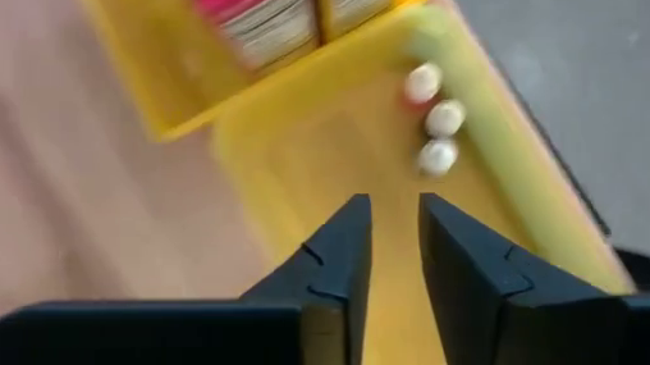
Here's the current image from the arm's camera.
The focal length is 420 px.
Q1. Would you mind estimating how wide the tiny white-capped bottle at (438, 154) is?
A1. 0.020 meters

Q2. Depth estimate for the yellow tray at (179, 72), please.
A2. 0.242 meters

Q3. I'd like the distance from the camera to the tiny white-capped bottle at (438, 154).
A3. 0.214 meters

